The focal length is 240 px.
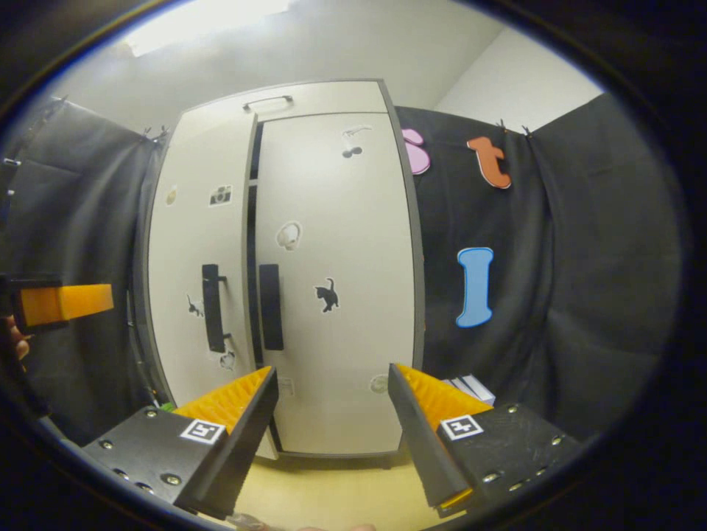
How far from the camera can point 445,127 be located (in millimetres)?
774

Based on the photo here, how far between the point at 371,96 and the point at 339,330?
0.552 metres

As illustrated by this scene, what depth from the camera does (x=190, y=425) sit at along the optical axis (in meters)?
0.053

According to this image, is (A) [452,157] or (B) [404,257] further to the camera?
(A) [452,157]

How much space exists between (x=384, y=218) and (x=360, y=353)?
0.808 ft

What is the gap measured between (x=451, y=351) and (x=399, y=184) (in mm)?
743

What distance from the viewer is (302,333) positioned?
1.150ft

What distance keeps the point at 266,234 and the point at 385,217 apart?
0.641 feet

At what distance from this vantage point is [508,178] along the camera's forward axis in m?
0.736

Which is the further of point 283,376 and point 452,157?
point 452,157

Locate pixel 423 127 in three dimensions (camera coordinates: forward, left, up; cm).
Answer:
(77.8, -30.2, 63.0)

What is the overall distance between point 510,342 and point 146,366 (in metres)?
1.356

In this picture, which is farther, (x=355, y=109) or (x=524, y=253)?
(x=524, y=253)

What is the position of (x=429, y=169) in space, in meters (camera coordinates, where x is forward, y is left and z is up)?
(0.765, -0.285, 0.392)

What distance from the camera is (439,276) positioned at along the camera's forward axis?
2.584 feet

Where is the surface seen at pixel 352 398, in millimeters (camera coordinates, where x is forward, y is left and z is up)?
(345, -4, -258)

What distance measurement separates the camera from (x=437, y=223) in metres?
0.772

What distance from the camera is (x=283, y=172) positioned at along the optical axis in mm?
372

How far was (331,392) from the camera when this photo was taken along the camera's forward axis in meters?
0.345

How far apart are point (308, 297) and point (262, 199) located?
0.205 m

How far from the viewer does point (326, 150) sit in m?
0.375
